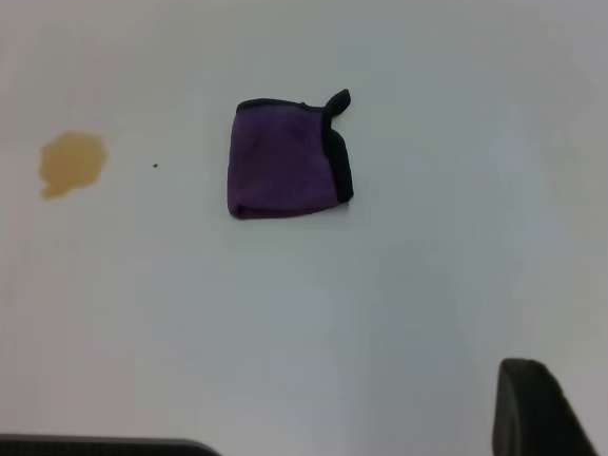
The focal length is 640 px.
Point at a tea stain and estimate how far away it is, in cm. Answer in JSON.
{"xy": [74, 159], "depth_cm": 59.6}
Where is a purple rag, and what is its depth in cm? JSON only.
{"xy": [289, 159], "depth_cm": 57.7}
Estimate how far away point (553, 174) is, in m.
0.593
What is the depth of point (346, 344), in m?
0.501
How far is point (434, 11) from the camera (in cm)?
71.3
